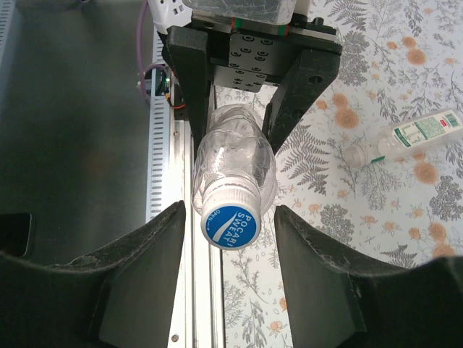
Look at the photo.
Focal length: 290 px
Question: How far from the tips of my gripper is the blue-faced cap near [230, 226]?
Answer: 1.6 cm

